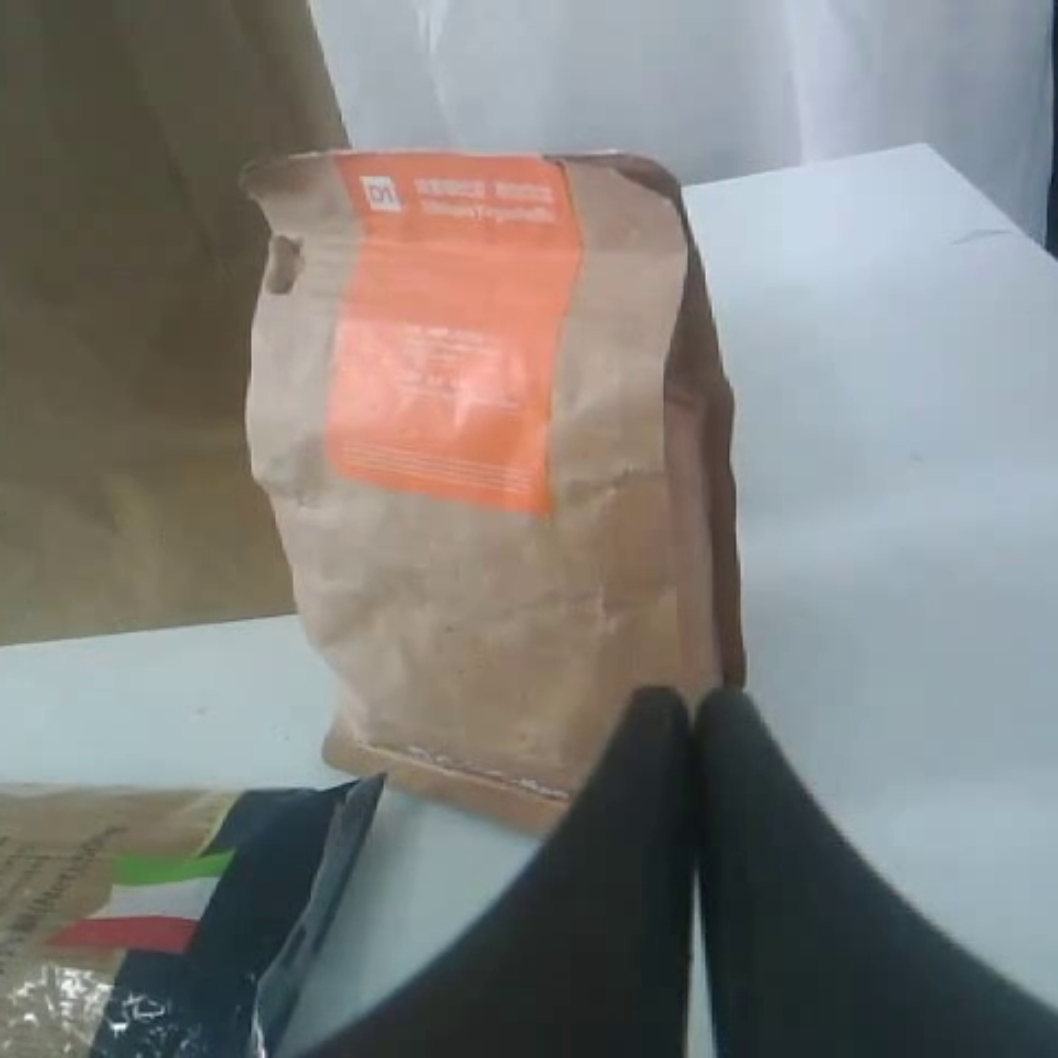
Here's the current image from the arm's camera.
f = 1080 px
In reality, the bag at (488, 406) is 13.5 centimeters wide.
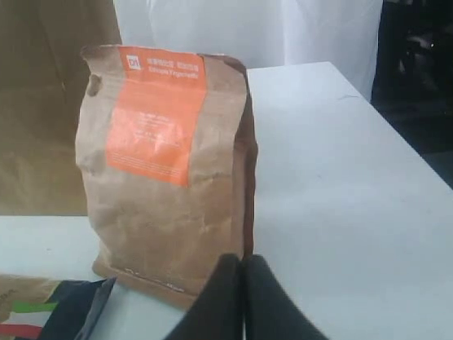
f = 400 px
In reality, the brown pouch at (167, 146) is 13.4 centimeters wide.
